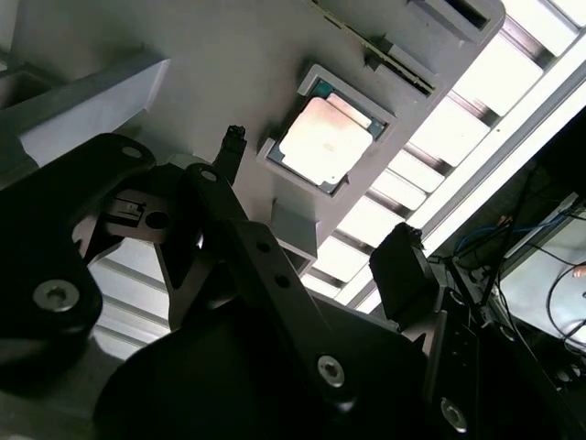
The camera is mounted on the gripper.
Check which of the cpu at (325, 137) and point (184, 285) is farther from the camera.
The cpu at (325, 137)
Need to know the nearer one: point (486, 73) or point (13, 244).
Point (13, 244)
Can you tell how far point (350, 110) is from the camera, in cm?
20 cm
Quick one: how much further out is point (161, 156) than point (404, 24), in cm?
4 cm
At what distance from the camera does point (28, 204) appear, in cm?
7 cm
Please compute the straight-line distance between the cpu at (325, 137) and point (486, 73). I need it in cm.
10 cm
